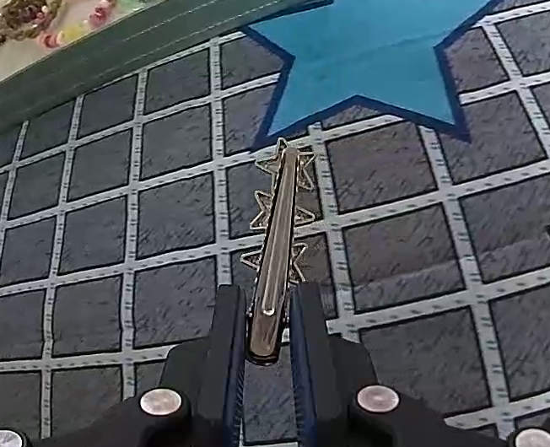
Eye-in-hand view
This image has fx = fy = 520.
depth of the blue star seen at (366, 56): 217 mm
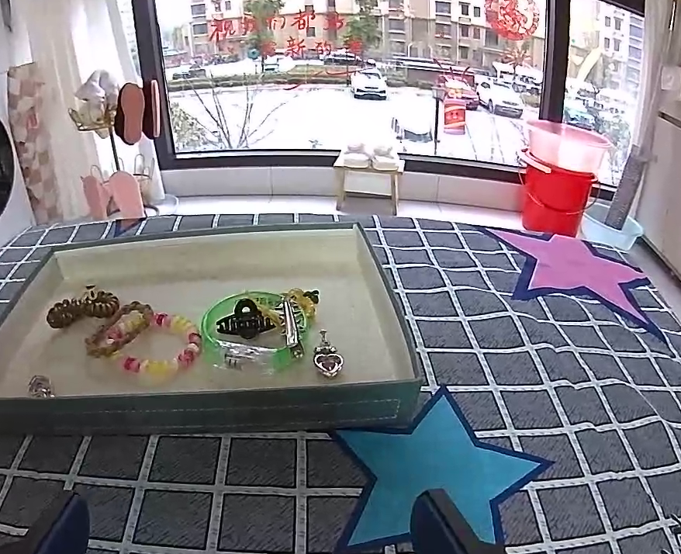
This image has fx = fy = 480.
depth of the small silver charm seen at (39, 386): 267 mm
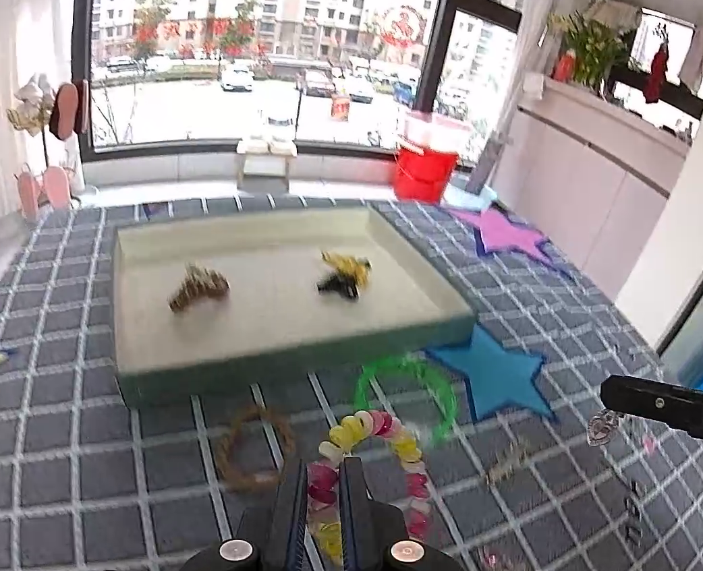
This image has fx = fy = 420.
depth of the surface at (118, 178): 1812 mm
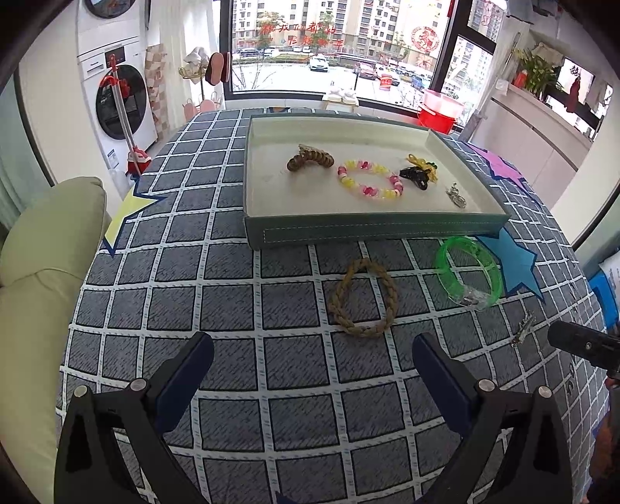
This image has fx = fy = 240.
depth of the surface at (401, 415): 121 mm
